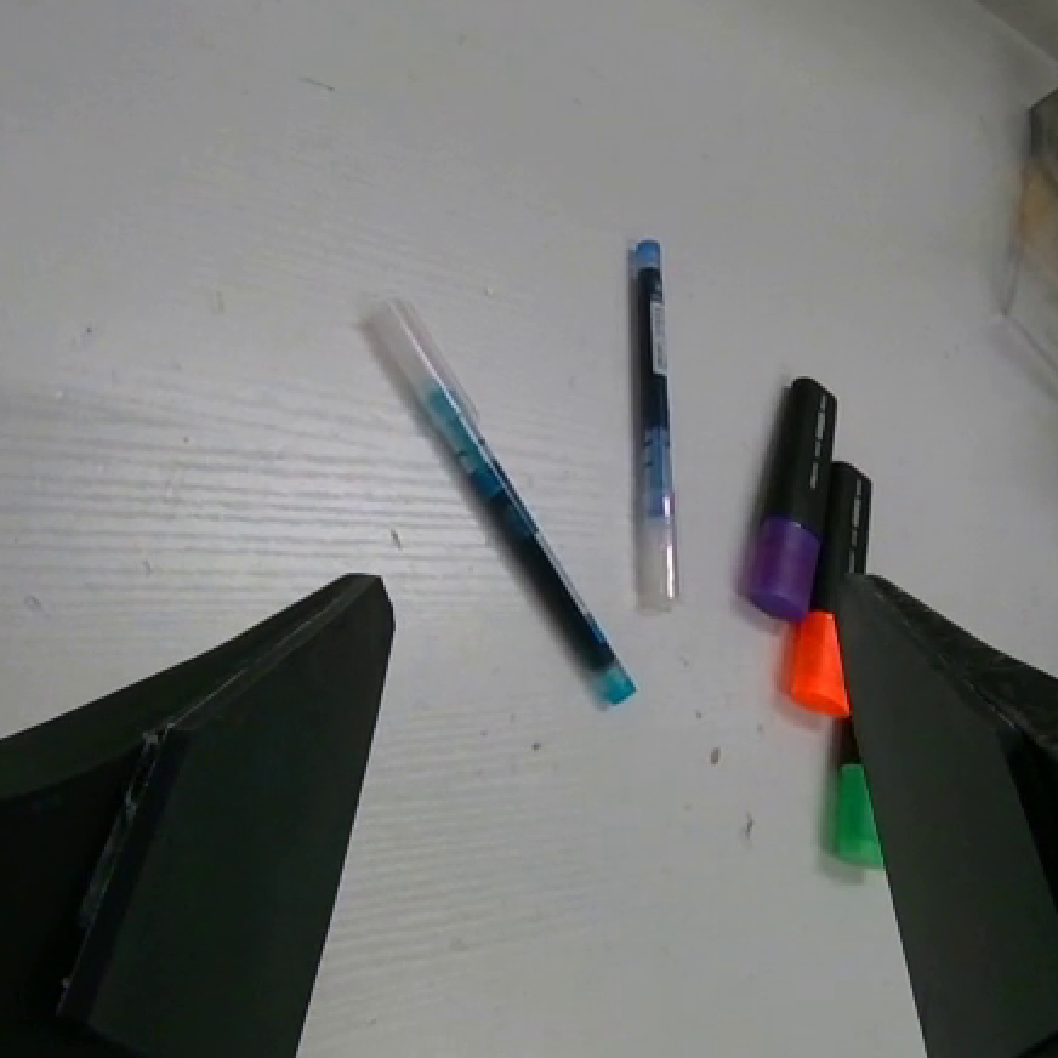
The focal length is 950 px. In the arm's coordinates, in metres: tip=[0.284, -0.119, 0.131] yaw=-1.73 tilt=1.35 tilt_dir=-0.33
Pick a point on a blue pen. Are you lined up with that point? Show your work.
Blue pen: pixel (401, 331)
Going straight down, the gripper lands at: (320, 711)
Gap right in the picture ≈ 0.009 m
Gap up in the picture ≈ 0.115 m
Picture right, in the arm's axes = (cos(yaw), sin(yaw)) = (cos(-1.73), sin(-1.73)) = (-0.159, -0.987)
Picture up, in the arm's axes = (-sin(yaw), cos(yaw)) = (0.987, -0.159)
Move = gap right * picture right + gap up * picture up = 0.009 * (-0.159, -0.987) + 0.115 * (0.987, -0.159) = (0.112, -0.027) m
New position = tip + move = (0.284, -0.119) + (0.112, -0.027) = (0.396, -0.146) m
Length of the move = sqrt(0.112^2 + (-0.027)^2) = 0.115 m
Lined up (within 0.02 m)? 0.115 >= 0.02, so no
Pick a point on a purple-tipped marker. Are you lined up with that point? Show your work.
Purple-tipped marker: pixel (782, 561)
Going straight down, the gripper lands at: (320, 711)
Gap right in the picture ≈ 0.156 m
Gap up in the picture ≈ 0.068 m
Picture right, in the arm's axes = (cos(yaw), sin(yaw)) = (cos(-1.73), sin(-1.73)) = (-0.159, -0.987)
Picture up, in the arm's axes = (-sin(yaw), cos(yaw)) = (0.987, -0.159)
Move = gap right * picture right + gap up * picture up = 0.156 * (-0.159, -0.987) + 0.068 * (0.987, -0.159) = (0.042, -0.165) m
New position = tip + move = (0.284, -0.119) + (0.042, -0.165) = (0.326, -0.284) m
Length of the move = sqrt(0.042^2 + (-0.165)^2) = 0.170 m
Lined up (within 0.02 m)? 0.170 >= 0.02, so no
